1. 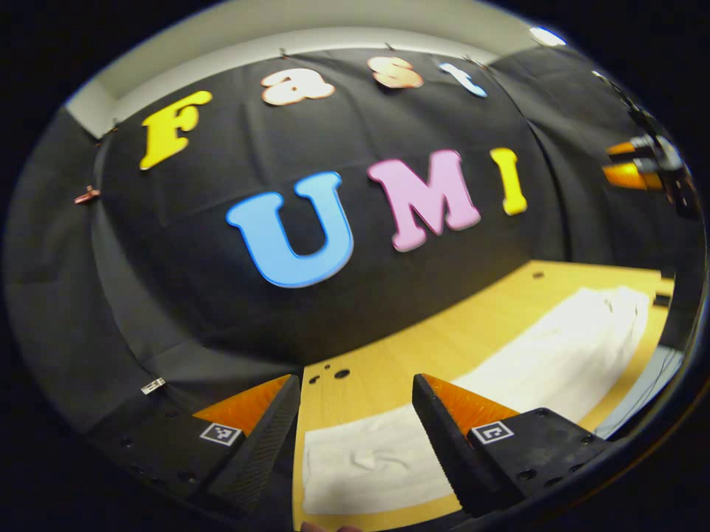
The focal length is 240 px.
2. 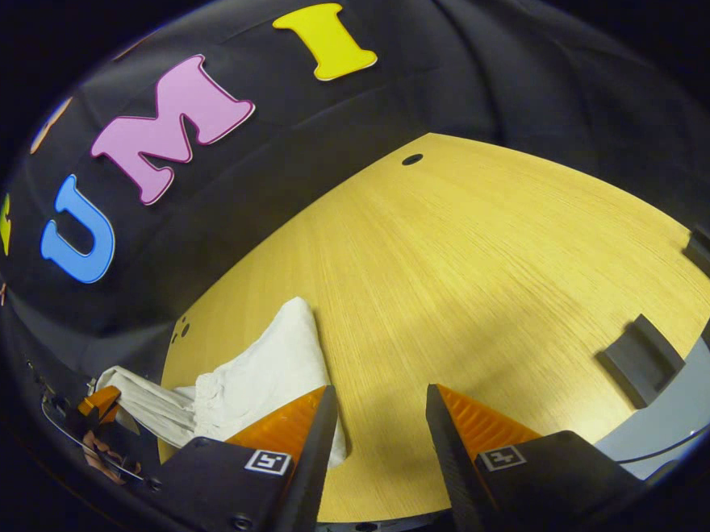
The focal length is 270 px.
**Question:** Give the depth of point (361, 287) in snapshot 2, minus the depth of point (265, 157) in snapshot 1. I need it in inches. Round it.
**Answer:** -7 inches

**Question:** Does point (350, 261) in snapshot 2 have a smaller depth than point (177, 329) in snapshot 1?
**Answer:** yep

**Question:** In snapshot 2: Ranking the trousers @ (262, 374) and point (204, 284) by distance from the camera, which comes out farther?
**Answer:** point (204, 284)

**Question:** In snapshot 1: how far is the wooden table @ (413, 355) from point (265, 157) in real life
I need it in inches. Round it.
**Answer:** 30 inches

